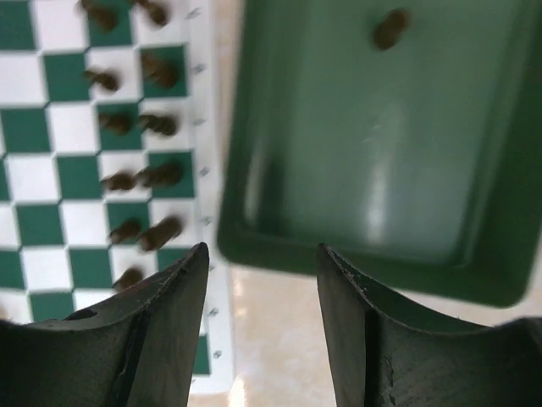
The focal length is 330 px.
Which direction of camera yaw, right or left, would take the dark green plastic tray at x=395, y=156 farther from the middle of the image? left
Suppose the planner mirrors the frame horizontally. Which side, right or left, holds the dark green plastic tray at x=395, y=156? left
